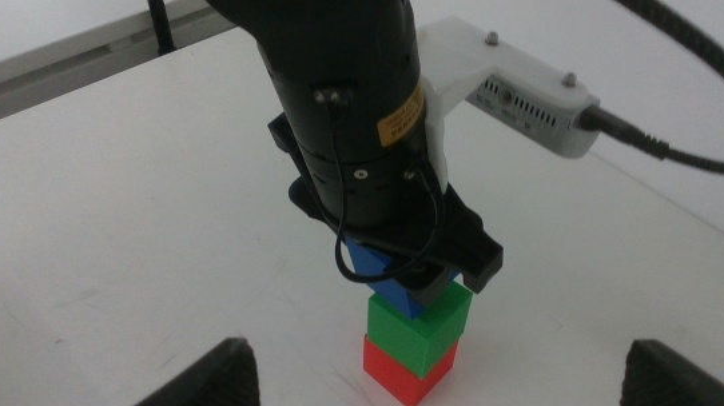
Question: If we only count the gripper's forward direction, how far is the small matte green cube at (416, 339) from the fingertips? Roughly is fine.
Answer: Approximately 23 cm

